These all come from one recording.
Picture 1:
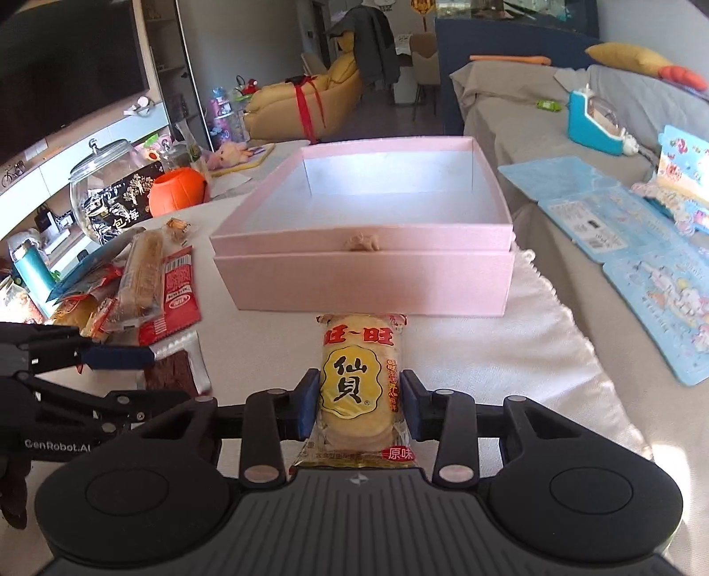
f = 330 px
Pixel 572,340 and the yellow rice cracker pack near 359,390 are 14 cm apart.
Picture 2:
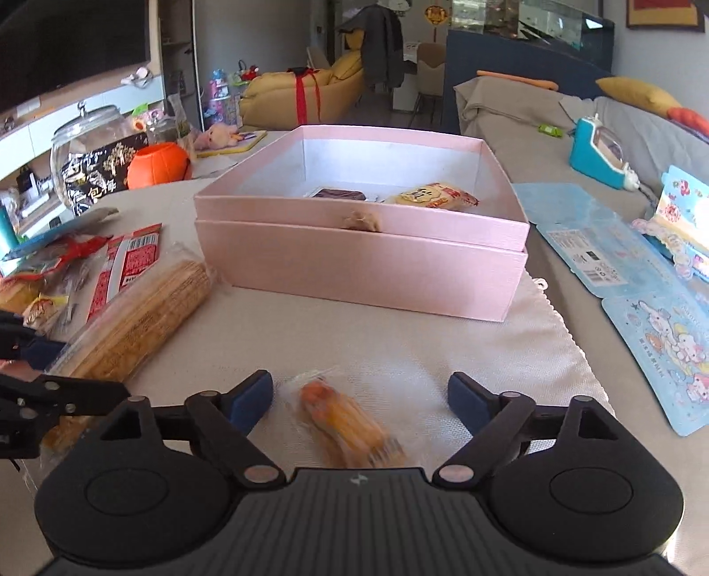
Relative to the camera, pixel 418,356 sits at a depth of 17 cm.
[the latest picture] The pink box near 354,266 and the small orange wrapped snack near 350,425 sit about 9 cm from each other.
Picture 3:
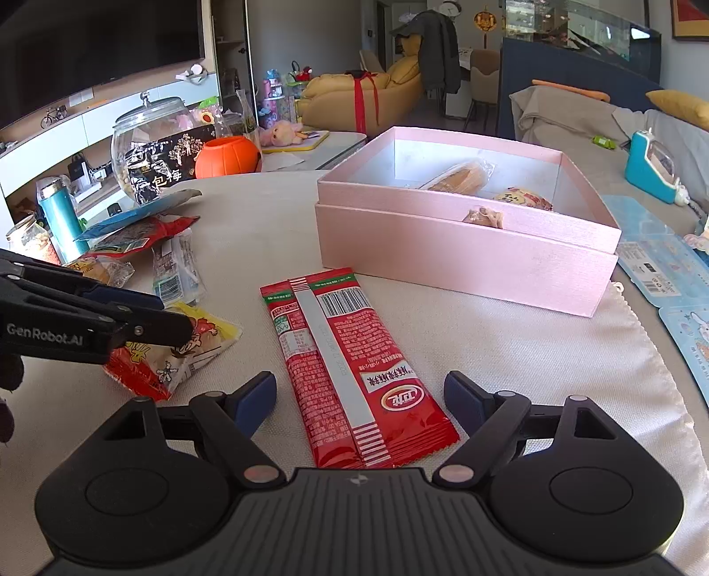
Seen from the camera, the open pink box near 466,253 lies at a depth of 19 cm.
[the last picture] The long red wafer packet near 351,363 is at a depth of 16 cm.
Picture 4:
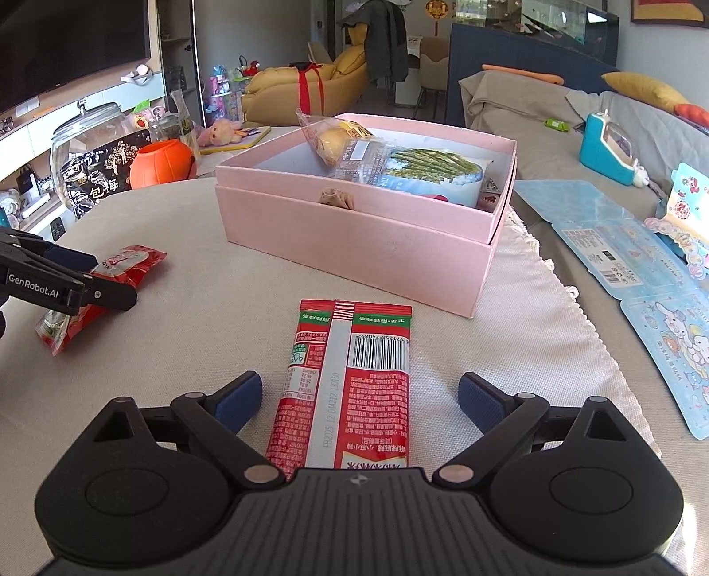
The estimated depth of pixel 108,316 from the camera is 19 cm.
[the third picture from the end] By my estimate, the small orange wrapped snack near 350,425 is 13 cm from the camera.
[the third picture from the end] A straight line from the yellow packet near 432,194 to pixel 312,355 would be 19 cm long.
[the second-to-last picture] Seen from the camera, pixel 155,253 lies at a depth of 26 cm.
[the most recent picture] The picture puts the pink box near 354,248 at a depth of 19 cm.
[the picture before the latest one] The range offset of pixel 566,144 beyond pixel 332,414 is 81 cm.
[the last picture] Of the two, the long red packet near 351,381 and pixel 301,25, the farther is pixel 301,25.
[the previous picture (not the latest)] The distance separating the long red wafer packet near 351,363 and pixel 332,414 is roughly 3 cm.
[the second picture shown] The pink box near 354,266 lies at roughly 18 cm from the camera.
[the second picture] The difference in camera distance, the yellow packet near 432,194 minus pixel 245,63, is -257 cm.
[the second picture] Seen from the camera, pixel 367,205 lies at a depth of 16 cm.
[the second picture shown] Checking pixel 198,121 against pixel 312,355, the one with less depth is pixel 312,355.
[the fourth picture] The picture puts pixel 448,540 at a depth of 4 cm.
